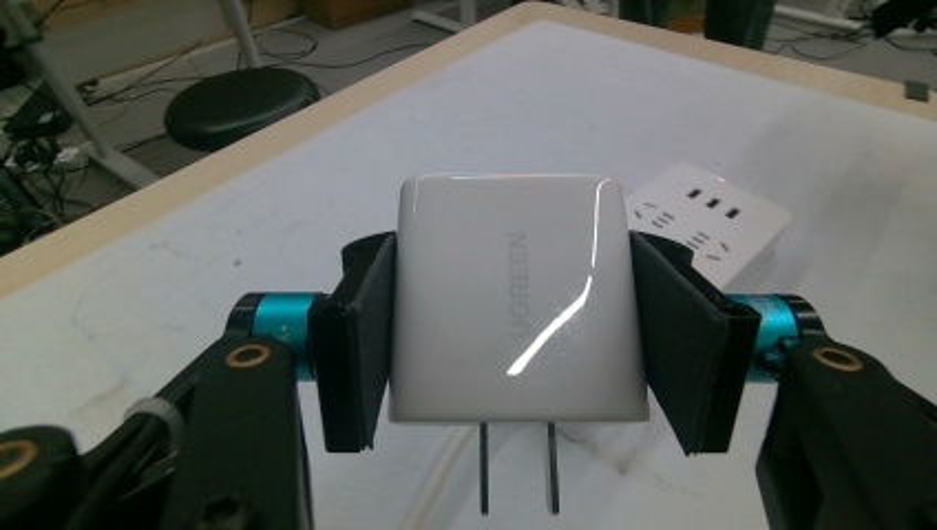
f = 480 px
From this photo, how wide is the white UGREEN charger at [518, 338]? Measure in inches. Use a full sentence.
Side to side, the width of the white UGREEN charger at [518, 338] is about 2.0 inches.
Between the white UGREEN charger at [518, 338] and the white power strip at [688, 208], what's the distance? Measure in inches. Use a full sentence.
The white UGREEN charger at [518, 338] and the white power strip at [688, 208] are 10.7 inches apart.
I'm trying to figure out if the white power strip at [688, 208] or the white UGREEN charger at [518, 338] is closer to the camera. Which? Use a full sentence.
From the camera's viewpoint, the closer of the white power strip at [688, 208] and the white UGREEN charger at [518, 338] is the white UGREEN charger.
